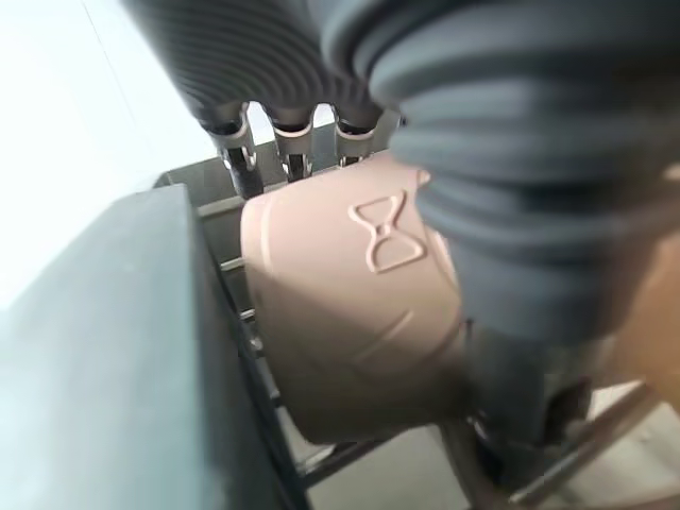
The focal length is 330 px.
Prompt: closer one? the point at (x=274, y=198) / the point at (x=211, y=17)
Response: point at (x=211, y=17)

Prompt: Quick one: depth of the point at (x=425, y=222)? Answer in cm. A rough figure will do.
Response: 7

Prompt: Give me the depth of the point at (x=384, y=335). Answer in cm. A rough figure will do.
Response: 8

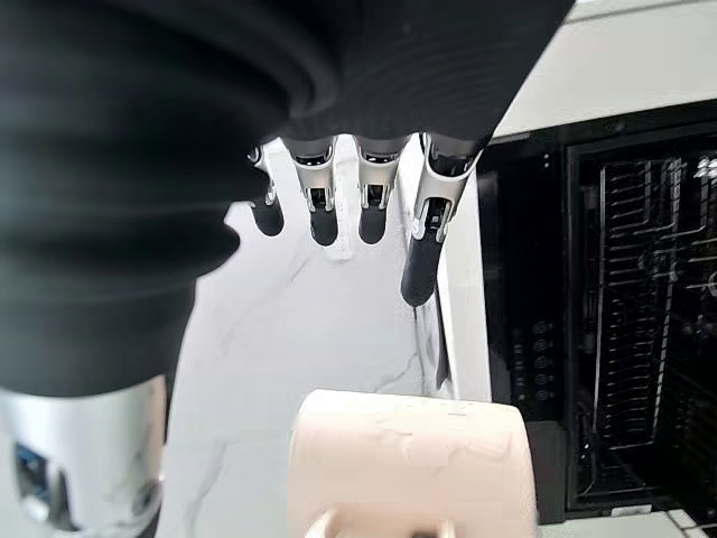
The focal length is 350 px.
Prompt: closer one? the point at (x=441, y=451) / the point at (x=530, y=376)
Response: point at (x=441, y=451)

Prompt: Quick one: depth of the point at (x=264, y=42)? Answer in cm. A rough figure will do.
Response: 5

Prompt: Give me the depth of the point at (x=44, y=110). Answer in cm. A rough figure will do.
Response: 4

